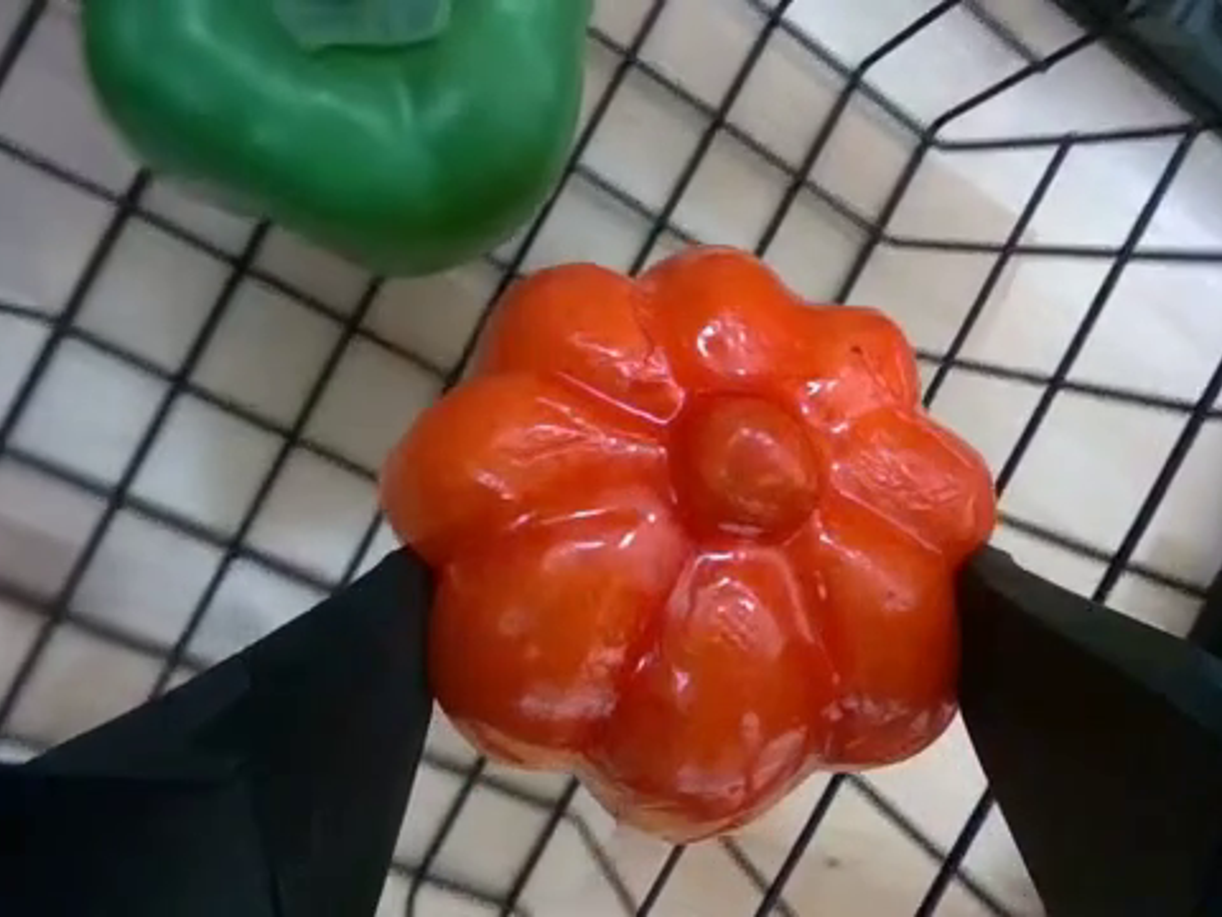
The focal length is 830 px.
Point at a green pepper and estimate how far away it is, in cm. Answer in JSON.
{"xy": [344, 103], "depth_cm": 11.2}
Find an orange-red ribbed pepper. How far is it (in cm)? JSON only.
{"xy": [691, 531], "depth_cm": 9.7}
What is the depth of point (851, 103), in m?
0.21
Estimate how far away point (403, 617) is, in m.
0.09
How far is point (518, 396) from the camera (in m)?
0.10
